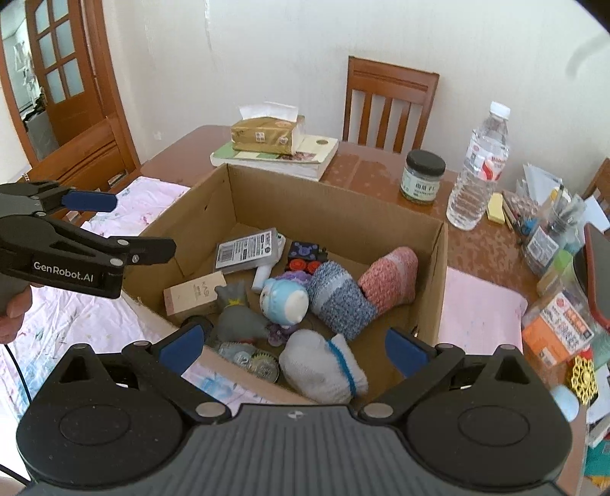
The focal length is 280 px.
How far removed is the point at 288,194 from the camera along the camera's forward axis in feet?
1.131

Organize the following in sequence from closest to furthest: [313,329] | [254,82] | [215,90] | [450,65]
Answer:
[313,329] → [450,65] → [254,82] → [215,90]

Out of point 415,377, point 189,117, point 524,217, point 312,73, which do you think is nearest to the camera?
point 415,377

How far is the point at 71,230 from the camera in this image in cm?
12.0

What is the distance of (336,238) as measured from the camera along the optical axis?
358mm

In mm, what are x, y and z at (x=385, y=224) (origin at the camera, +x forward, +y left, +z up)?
(309, -102, 42)

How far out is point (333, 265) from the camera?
0.964 feet

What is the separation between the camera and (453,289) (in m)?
0.340

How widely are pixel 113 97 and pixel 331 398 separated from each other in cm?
219.4

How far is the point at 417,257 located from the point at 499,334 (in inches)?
6.24

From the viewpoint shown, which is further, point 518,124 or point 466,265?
point 518,124

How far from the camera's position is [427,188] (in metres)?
0.435

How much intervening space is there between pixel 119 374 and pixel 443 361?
0.340 feet

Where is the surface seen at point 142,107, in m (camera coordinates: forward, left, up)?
(1.595, 1.087, 1.105)

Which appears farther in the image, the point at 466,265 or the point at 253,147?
the point at 253,147

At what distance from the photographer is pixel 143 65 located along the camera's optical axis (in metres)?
1.318

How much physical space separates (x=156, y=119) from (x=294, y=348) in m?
1.997

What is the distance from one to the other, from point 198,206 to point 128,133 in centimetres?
200.3

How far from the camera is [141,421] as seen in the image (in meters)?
0.047

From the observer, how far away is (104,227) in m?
0.432

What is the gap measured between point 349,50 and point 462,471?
132.1 cm

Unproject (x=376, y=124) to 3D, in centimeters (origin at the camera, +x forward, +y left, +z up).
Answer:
(111.0, -35.6, 60.5)

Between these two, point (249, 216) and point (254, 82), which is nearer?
point (249, 216)
